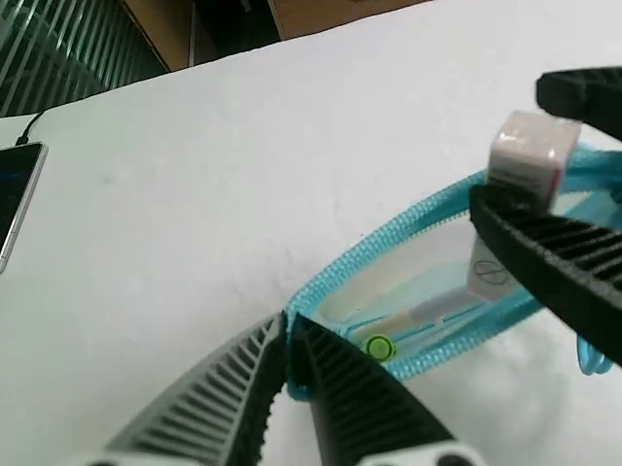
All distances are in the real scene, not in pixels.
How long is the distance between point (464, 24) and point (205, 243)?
0.857 ft

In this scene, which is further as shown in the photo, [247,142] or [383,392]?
[247,142]

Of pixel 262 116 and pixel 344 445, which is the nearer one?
pixel 344 445

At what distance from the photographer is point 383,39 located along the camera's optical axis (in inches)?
13.99

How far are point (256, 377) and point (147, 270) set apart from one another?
9.95 inches

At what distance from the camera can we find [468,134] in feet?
1.042

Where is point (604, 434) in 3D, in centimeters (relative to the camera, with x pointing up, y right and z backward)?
(-11.7, 17.1, -24.7)

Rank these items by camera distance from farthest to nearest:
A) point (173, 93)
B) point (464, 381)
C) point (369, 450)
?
point (173, 93), point (464, 381), point (369, 450)

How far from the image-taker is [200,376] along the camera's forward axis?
10.0 cm

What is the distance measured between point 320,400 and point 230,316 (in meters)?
0.219

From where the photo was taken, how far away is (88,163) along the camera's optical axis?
37.3 centimetres

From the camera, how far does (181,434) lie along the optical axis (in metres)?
0.086

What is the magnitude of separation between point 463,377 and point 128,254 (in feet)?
0.821

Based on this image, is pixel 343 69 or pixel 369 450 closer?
pixel 369 450

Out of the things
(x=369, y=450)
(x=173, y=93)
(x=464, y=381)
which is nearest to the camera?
(x=369, y=450)

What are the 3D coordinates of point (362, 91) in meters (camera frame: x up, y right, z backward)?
(0.105, 0.048, -0.344)

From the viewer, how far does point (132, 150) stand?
0.369 meters

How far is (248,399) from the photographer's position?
9.6 cm

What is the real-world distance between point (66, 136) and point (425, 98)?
0.303 m

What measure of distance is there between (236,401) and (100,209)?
1.002 feet

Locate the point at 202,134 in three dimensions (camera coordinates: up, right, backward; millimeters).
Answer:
(75, -80, -361)

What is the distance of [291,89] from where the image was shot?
357mm

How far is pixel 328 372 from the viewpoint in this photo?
10.3cm
